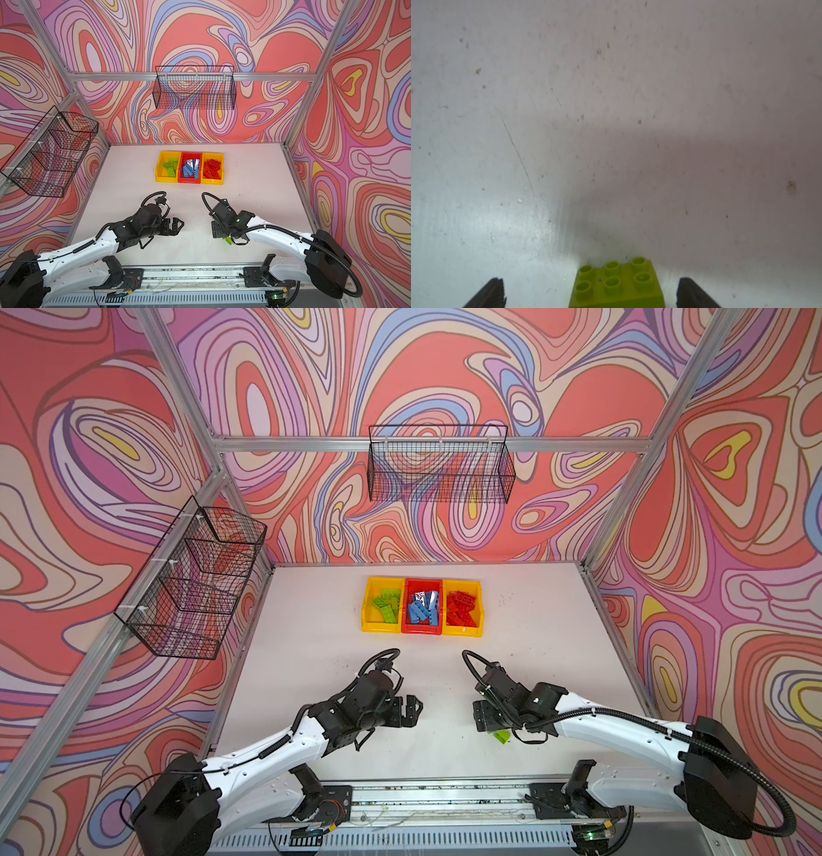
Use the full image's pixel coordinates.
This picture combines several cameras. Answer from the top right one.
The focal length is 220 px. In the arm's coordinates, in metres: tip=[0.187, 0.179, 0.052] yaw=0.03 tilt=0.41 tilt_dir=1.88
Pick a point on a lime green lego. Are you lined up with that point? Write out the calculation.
Lime green lego: at (617, 302)
Spot straight below the gripper: (594, 245)
Error right in the picture: about 0.015 m
Error up in the picture: about -0.012 m
Picture right, in the arm's axes = (cos(yaw), sin(yaw)) = (cos(0.03), sin(0.03)) = (1.000, 0.030)
Picture up, in the arm's axes = (-sin(yaw), cos(yaw)) = (-0.030, 1.000)
Move = error right * picture right + error up * picture up = 0.015 * (1.000, 0.030) + (-0.012) * (-0.030, 1.000) = (0.015, -0.012) m
Target = tip + move = (0.187, 0.179) + (0.015, -0.012) = (0.202, 0.167) m
Length of the move = sqrt(0.015^2 + (-0.012)^2) = 0.019 m
Lined up (within 0.02 m)? 0.019 < 0.02, so yes
